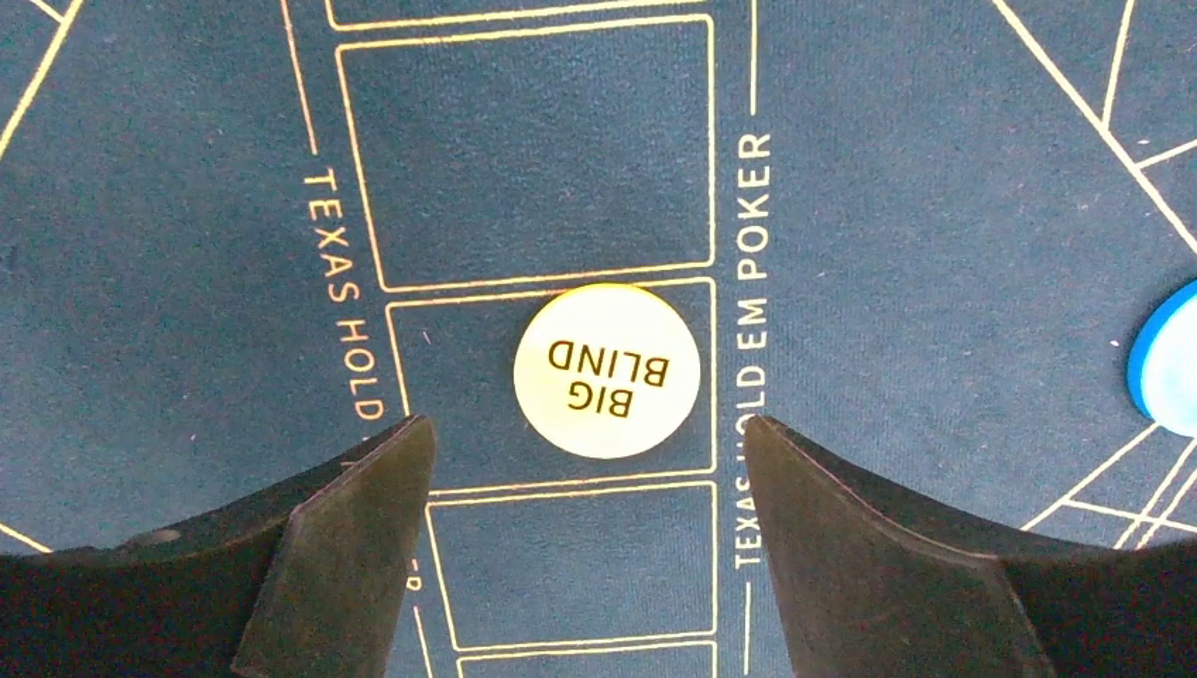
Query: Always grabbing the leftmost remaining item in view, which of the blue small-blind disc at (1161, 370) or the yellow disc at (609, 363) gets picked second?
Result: the blue small-blind disc
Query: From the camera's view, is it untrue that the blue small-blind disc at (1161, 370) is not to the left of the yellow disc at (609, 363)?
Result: no
